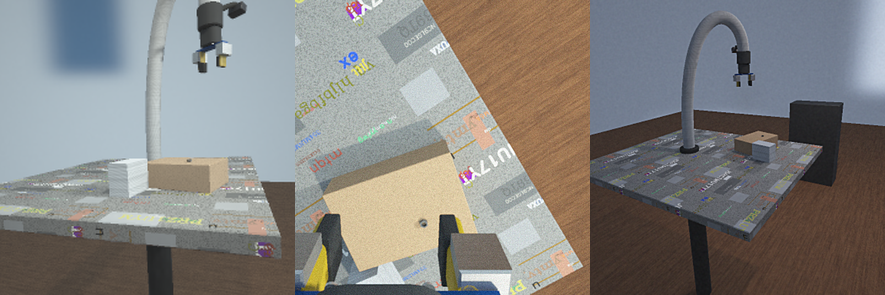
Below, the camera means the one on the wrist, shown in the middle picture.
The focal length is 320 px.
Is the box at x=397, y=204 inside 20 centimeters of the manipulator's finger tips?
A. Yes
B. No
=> B
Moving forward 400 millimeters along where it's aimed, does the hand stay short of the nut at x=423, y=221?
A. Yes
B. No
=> B
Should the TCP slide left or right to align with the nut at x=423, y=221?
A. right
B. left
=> A
